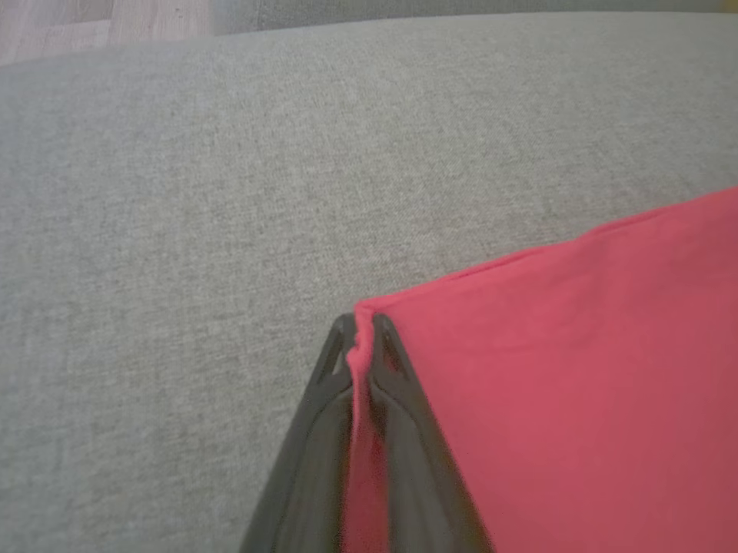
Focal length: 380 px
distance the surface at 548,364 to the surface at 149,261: 12.2 centimetres
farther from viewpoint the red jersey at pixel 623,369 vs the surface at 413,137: The surface at 413,137
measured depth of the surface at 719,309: 11.3 centimetres
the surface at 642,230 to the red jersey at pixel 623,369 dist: 5.2 centimetres
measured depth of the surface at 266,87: 16.3 centimetres
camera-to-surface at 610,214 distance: 13.1 centimetres
